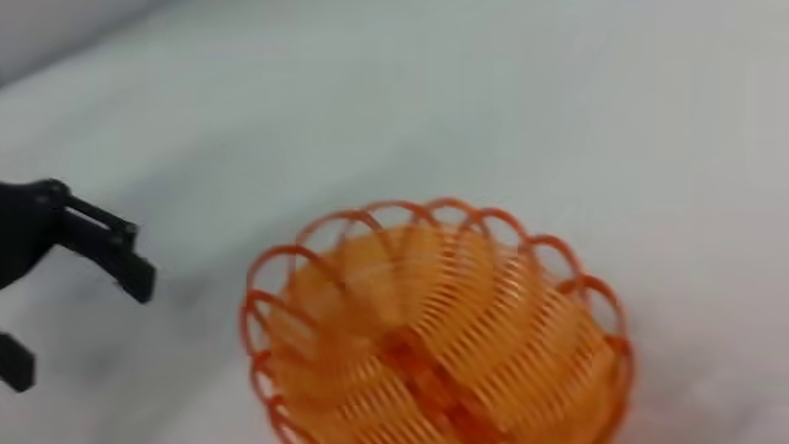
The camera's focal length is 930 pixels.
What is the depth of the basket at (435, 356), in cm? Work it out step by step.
Actual size ≈ 14.4 cm
Opposite edges: (247, 351), (631, 351)
Size in pixels = 631 - 247 = 384 px
Distance from the camera = focal length * actual size / size in pixels = 930 * 14.4 / 384 = 34.9 cm
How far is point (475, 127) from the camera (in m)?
0.526
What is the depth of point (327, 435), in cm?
34.0
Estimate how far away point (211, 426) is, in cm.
40.1
